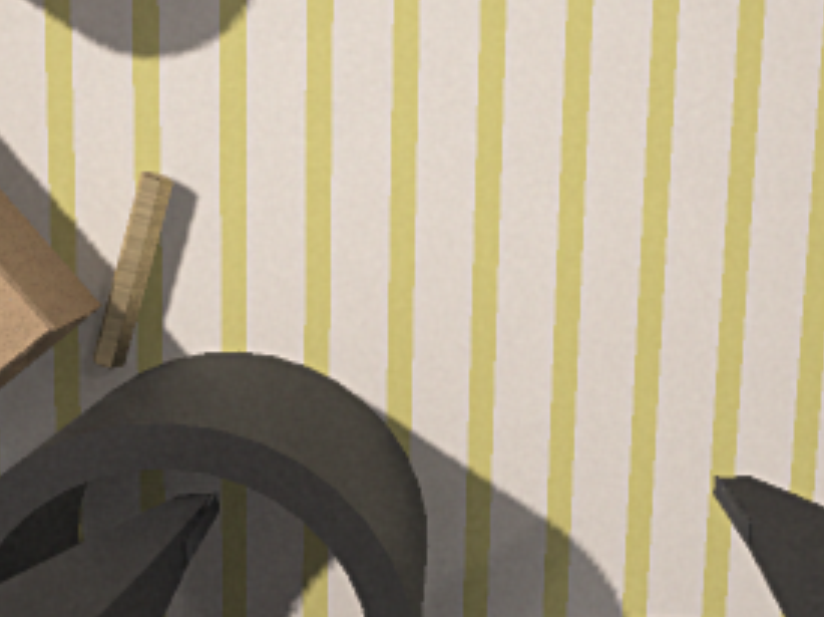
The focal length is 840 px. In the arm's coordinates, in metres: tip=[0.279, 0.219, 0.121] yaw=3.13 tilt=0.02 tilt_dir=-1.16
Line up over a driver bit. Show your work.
Driver bit: pixel (133, 269)
Where the gripper would land: (466, 434)
Error right in the image ~ -0.075 m
Error up in the image ~ 0.043 m
Image right, in the arm's axes = (cos(yaw), sin(yaw)) = (cos(3.13), sin(3.13)) = (-1.000, 0.012)
Image up, in the arm's axes = (-sin(yaw), cos(yaw)) = (-0.012, -1.000)
Move = error right * image right + error up * image up = -0.075 * (-1.000, 0.012) + 0.043 * (-0.012, -1.000) = (0.074, -0.044) m
New position = tip + move = (0.279, 0.219) + (0.074, -0.044) = (0.353, 0.175) m
Length of the move = sqrt(0.074**2 + (-0.044)**2) = 0.086 m
Lined up before moving (within 0.02 m)? 0.086 >= 0.02, so no
